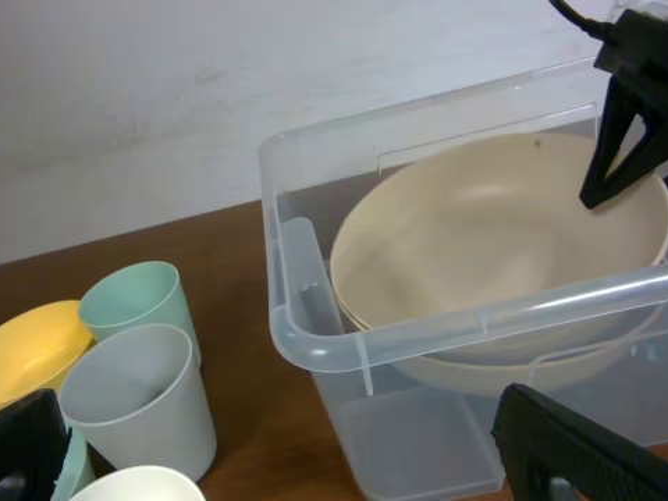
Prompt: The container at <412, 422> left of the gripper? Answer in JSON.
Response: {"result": false}

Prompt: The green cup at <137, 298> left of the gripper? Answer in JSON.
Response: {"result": true}

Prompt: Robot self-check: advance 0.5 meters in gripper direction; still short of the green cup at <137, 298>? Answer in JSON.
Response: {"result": false}

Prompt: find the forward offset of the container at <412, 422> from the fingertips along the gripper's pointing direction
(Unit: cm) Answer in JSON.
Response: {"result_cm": 7.7}

